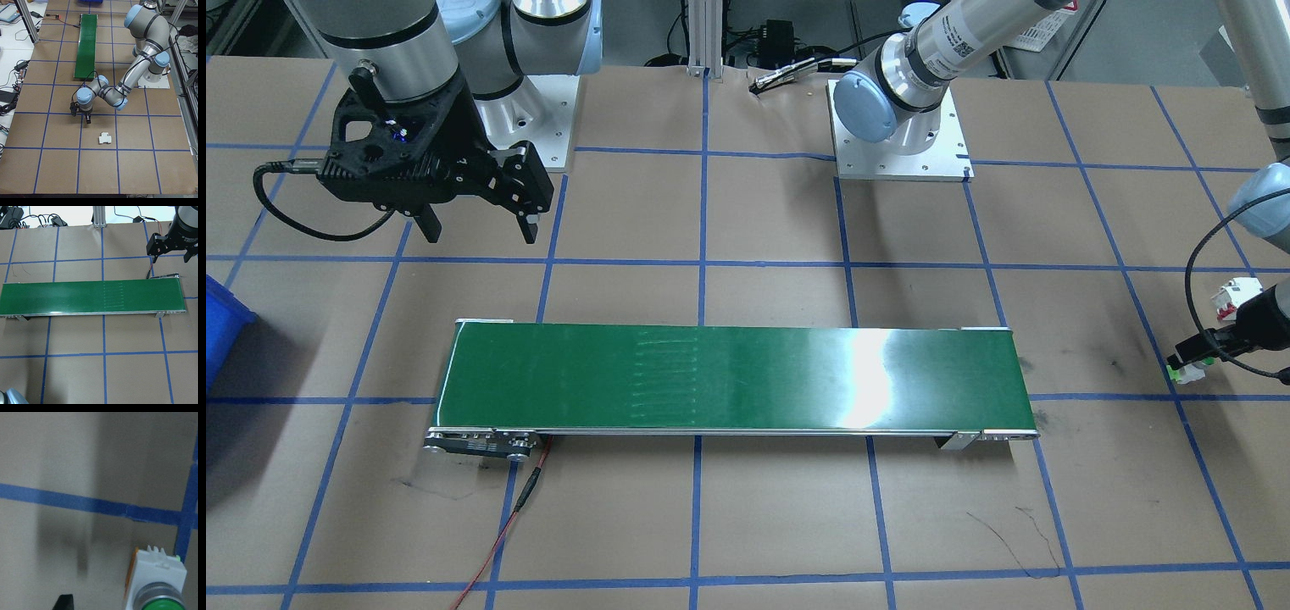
What distance is the button at (x=160, y=602) from the camera at?
11.7 centimetres.
I need to know which of point (x=143, y=605) and point (x=58, y=475) is farther from the camera.
Point (x=58, y=475).
distance from camera to point (x=9, y=453)?
16.8 centimetres.
What is the distance between the camera and point (x=76, y=412)?
16.0 centimetres.
